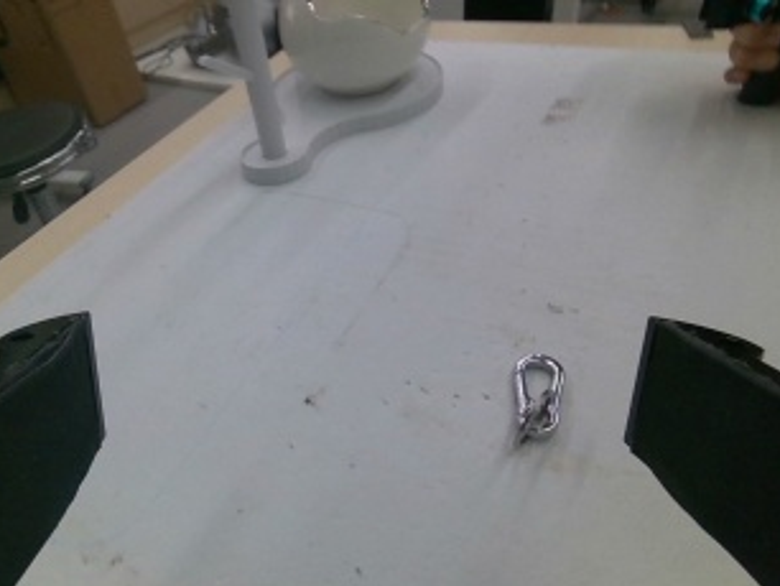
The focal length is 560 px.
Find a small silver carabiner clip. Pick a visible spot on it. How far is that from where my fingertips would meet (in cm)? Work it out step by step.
Where the fingertips would meet: at (355, 342), depth ≈ 11.4 cm
Small silver carabiner clip: at (539, 408), depth ≈ 26.4 cm
Ahead = object depth − fingertip depth = 26.4 − 11.4 = 15.0 cm
Right of the fingertips ≈ 10.1 cm
Down from the fingertips ≈ 4.2 cm
Straight-line distance = √(ahead² + right² + down²) = √(15.0² + 10.1² + 4.2²) = 18.6 cm
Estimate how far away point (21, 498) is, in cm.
6.6
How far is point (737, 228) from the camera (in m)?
0.333
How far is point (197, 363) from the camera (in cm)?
32.0
